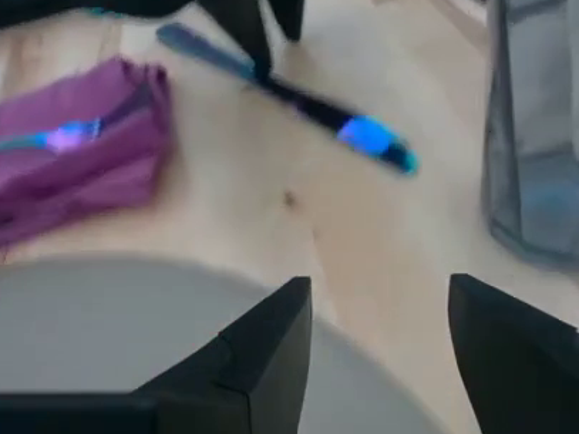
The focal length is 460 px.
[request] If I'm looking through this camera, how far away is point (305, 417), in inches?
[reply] roughly 6.3 inches
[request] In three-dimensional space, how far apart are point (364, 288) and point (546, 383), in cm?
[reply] roughly 12.3 centimetres
